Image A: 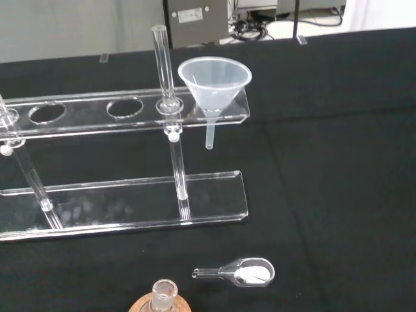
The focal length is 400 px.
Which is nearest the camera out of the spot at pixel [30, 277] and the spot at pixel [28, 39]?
The spot at pixel [30, 277]

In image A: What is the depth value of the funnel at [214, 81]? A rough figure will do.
About 515 millimetres

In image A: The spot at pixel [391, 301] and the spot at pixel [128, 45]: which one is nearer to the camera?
The spot at pixel [391, 301]

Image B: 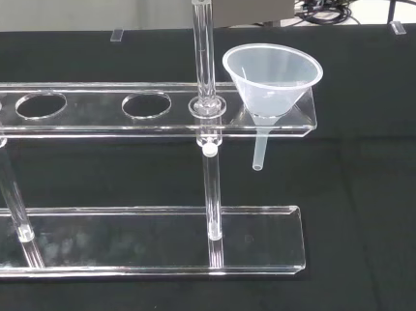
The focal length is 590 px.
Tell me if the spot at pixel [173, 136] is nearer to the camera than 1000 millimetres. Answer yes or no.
Yes

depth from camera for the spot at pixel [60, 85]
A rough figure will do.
About 583 millimetres

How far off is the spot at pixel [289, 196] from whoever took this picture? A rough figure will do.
About 712 millimetres

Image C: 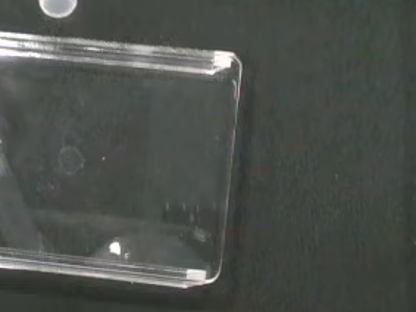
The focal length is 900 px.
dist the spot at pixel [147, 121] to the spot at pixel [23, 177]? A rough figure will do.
About 53 millimetres

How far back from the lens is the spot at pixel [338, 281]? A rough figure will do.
About 329 millimetres

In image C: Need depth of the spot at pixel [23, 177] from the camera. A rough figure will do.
About 339 millimetres

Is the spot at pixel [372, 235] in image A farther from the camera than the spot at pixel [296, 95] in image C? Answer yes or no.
Yes

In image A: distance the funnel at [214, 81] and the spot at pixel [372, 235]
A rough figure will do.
About 311 millimetres

